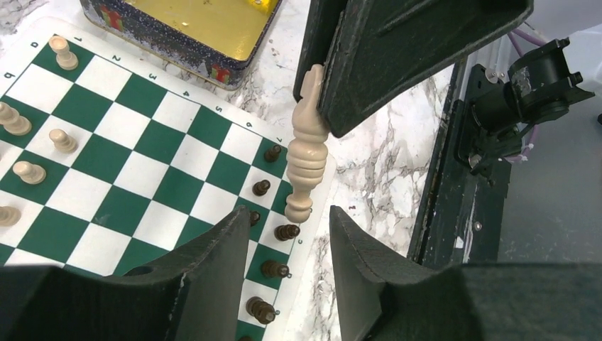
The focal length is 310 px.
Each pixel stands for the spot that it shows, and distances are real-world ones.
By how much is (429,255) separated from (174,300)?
39.4 cm

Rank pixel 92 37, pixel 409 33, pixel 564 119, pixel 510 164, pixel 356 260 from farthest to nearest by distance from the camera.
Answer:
1. pixel 564 119
2. pixel 510 164
3. pixel 92 37
4. pixel 409 33
5. pixel 356 260

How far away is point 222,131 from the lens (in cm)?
33.3

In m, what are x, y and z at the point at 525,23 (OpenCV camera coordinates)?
(0.465, -0.317, 0.638)

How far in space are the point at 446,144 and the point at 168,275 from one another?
1.521ft

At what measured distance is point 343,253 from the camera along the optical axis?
0.329 ft

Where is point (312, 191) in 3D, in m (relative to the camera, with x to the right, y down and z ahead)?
(0.010, 0.020, 0.358)

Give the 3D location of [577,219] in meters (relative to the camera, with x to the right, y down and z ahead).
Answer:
(0.479, 0.079, 0.533)

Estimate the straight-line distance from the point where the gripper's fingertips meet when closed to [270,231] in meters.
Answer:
0.18

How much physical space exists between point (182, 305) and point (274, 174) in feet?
0.92

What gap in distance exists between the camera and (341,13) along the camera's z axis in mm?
110

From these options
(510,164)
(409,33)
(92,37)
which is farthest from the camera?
(510,164)

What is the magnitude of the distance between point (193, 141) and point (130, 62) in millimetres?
103

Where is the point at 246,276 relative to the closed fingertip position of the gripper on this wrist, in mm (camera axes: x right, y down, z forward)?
(-50, 83, 157)

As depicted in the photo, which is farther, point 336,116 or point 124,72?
point 124,72

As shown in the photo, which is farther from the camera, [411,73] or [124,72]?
[124,72]

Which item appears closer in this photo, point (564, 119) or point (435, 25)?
point (435, 25)

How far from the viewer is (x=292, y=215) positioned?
0.427 feet

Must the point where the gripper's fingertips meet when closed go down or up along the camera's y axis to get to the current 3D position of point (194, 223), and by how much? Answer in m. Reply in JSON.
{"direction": "down", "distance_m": 0.029}

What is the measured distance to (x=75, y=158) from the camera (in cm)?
27.5

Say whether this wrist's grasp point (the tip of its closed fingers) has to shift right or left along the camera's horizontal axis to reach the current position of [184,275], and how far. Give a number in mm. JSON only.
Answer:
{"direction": "left", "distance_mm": 20}

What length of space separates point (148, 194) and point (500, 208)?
484 millimetres

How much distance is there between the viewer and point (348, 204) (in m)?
0.37

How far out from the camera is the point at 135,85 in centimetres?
31.0

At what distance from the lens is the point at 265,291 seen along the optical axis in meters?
0.31

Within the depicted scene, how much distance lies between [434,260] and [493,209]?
0.470 feet

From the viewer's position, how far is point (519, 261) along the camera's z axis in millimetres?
456
